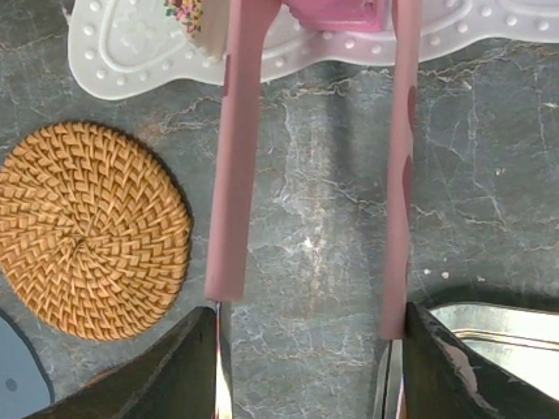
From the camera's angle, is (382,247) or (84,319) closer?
(382,247)

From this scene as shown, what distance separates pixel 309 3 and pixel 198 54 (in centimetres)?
5.5

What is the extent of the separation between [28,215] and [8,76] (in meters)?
0.061

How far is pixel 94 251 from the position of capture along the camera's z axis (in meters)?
0.254

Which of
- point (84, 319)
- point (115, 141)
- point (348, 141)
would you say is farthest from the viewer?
point (84, 319)

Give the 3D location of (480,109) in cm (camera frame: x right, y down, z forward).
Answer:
(7.3, -3.6, 20.4)

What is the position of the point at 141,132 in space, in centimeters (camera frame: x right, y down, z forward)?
(-5.7, -3.2, 24.3)

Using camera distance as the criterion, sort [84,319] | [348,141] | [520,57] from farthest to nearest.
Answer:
[84,319]
[348,141]
[520,57]

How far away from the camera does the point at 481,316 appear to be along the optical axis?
207 millimetres

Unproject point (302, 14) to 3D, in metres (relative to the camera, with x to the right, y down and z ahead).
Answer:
(0.008, -0.061, 0.181)

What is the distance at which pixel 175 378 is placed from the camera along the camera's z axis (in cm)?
9.9

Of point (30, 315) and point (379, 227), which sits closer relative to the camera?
point (379, 227)

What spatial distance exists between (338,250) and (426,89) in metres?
0.071

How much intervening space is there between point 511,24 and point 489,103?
0.032 m

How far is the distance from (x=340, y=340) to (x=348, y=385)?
0.022 metres

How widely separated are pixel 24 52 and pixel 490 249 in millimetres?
210

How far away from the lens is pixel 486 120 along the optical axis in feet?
0.669

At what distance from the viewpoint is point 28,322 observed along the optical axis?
11.02 inches

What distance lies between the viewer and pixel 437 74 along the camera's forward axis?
20.6 centimetres

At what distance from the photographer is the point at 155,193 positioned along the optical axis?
0.785 ft

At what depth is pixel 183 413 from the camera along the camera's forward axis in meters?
0.101

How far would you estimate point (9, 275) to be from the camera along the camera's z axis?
0.269 meters

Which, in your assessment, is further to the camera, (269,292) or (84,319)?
(84,319)
